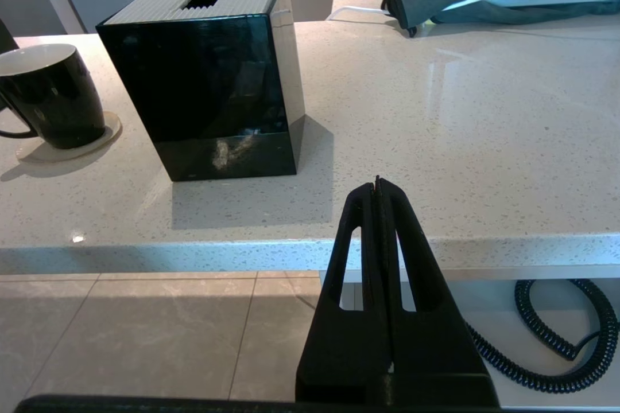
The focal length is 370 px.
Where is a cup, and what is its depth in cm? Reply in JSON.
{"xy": [36, 75], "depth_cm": 36.8}
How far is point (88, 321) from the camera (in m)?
1.275
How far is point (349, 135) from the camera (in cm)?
41.6
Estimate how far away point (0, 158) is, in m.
0.419
